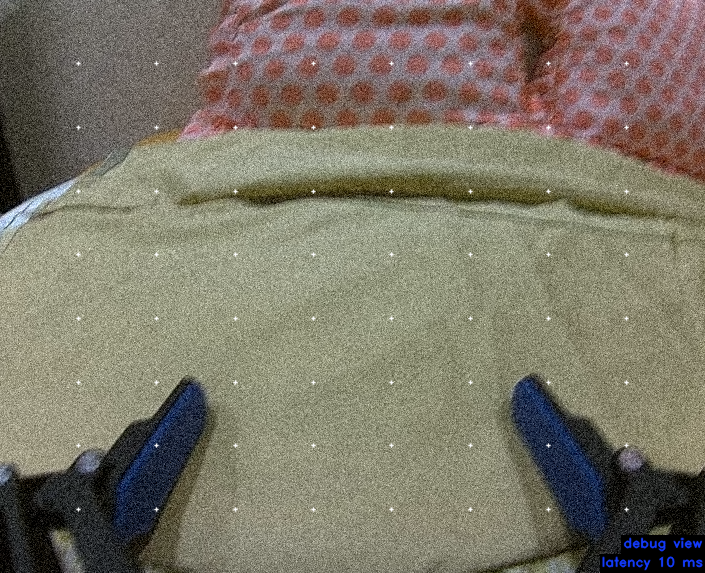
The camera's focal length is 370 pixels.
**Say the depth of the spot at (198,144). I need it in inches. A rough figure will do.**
about 15 in

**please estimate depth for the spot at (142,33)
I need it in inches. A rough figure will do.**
about 20 in

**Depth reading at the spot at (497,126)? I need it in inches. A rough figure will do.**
about 16 in

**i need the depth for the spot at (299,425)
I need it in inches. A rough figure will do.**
about 4 in

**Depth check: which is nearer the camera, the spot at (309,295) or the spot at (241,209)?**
the spot at (309,295)

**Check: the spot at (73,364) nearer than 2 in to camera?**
no

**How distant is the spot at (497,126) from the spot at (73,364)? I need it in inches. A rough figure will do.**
about 19 in

